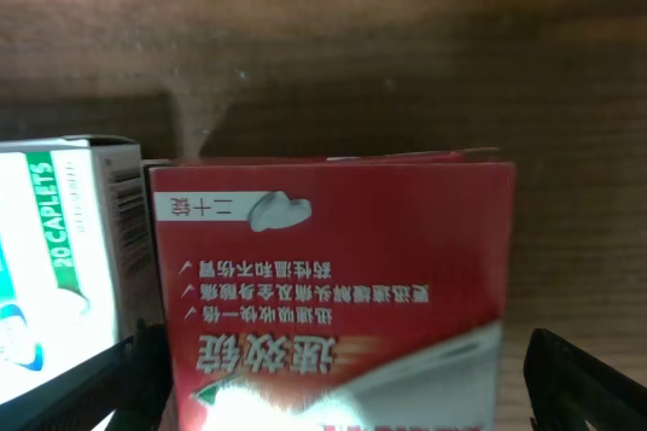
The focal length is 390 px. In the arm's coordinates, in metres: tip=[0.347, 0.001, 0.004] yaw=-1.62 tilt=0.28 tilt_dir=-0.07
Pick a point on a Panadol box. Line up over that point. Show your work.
Panadol box: pixel (59, 273)
Going straight down, the gripper lands at: (346, 359)
Offset right in the image ≈ -0.062 m
Offset up in the image ≈ 0.023 m
Image right, in the arm's axes = (cos(yaw), sin(yaw)) = (cos(-1.62), sin(-1.62)) = (-0.049, -0.999)
Image up, in the arm's axes = (-sin(yaw), cos(yaw)) = (0.999, -0.049)
Move = offset right · image right + offset up · image up = -0.062 · (-0.049, -0.999) + 0.023 · (0.999, -0.049) = (0.026, 0.061) m
Goal = tip + move = (0.347, 0.001) + (0.026, 0.061) = (0.373, 0.062) m
Distance to move = √(0.026² + 0.061²) = 0.066 m
Already lined up (within 0.02 m)? 0.066 ≥ 0.02, so no
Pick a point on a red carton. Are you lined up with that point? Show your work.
Red carton: pixel (333, 258)
Going straight down, the gripper lands at: (346, 359)
Offset right in the image ≈ -0.002 m
Offset up in the image ≈ 0.029 m
Image right, in the arm's axes = (cos(yaw), sin(yaw)) = (cos(-1.62), sin(-1.62)) = (-0.049, -0.999)
Image up, in the arm's axes = (-sin(yaw), cos(yaw)) = (0.999, -0.049)
Move = offset right · image right + offset up · image up = -0.002 · (-0.049, -0.999) + 0.029 · (0.999, -0.049) = (0.029, 0.001) m
Goal = tip + move = (0.347, 0.001) + (0.029, 0.001) = (0.376, 0.002) m
Distance to move = √(0.029² + 0.001²) = 0.029 m
Lined up (within 0.02 m)? 0.029 ≥ 0.02, so no
